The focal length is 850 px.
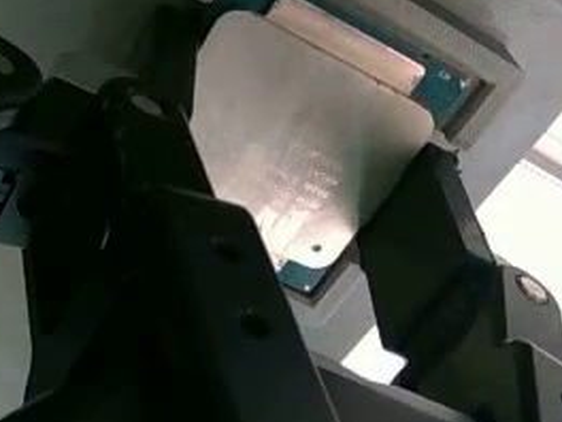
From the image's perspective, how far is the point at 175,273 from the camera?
81 mm

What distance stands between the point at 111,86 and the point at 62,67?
0.013 metres

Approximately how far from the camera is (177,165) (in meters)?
0.101

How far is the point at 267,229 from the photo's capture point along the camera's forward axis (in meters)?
0.150

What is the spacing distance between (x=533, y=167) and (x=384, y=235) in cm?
4.5

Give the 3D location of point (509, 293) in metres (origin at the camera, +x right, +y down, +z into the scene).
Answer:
(0.031, 0.011, 0.118)

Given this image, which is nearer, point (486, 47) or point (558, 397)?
point (558, 397)

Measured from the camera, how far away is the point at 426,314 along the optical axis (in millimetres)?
131

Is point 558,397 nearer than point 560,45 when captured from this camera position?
Yes

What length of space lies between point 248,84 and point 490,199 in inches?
2.64

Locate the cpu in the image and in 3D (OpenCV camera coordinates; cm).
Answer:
[309, 143], at (0.5, -1.1, 14.2)

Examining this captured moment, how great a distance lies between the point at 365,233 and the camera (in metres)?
0.153

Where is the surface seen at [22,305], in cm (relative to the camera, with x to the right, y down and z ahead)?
(-5.6, 2.0, 18.1)

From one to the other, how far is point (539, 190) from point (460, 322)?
6.6 cm

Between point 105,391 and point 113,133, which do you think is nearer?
point 105,391

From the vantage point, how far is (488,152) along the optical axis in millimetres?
163

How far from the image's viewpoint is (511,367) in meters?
0.100

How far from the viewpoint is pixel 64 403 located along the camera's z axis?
0.238 ft
